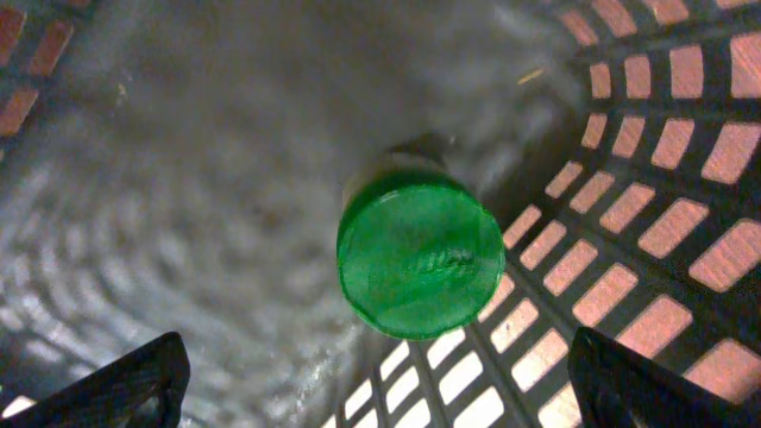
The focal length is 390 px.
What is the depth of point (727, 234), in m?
0.124
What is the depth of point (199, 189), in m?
0.217
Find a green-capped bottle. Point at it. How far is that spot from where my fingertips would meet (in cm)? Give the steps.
Where the fingertips would meet: pixel (378, 351), depth: about 9.5 cm
Green-capped bottle: pixel (419, 252), depth: about 14.5 cm
Forward = object depth - fingertip depth = 14.5 - 9.5 = 5.0 cm
Right of the fingertips: about 1.5 cm
Down from the fingertips: about -2.0 cm
Straight-line distance = sqrt(forward^2 + right^2 + down^2) = sqrt(5.0^2 + 1.5^2 + (-2.0)^2) = 5.6 cm
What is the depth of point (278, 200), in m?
0.222
